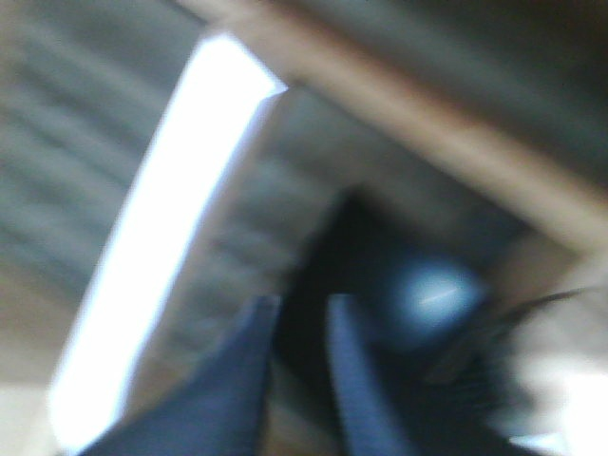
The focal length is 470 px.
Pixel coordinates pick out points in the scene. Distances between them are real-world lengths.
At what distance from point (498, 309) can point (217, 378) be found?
446 millimetres

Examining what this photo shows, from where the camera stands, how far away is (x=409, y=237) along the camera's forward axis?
55.1cm

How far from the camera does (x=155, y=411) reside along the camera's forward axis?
0.069 m

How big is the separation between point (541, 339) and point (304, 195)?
408mm

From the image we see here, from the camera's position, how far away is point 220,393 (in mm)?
93

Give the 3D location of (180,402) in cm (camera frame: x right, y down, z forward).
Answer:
(-1.8, 2.9, 7.1)

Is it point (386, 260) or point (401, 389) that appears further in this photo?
point (386, 260)

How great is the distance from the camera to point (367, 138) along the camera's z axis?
2.190 feet

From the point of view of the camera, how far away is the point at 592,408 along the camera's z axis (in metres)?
0.331

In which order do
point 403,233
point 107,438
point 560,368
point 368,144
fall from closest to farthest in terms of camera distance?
1. point 107,438
2. point 560,368
3. point 403,233
4. point 368,144

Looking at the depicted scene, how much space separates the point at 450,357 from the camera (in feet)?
1.634

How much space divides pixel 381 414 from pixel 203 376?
38 mm

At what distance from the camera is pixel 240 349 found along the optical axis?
0.099 m

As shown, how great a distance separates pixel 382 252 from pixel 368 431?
1.595ft

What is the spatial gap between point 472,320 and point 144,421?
0.500m

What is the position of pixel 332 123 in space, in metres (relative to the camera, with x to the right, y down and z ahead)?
(0.047, -0.127, 0.670)

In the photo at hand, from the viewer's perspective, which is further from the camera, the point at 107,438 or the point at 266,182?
the point at 266,182

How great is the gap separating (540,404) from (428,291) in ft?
0.636

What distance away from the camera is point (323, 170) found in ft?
2.287

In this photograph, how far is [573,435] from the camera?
1.063ft

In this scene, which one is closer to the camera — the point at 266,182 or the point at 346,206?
the point at 346,206

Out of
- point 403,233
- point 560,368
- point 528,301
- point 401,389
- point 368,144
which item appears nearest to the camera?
point 401,389

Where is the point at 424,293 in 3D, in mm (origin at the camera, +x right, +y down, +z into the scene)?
(144, 94, 547)
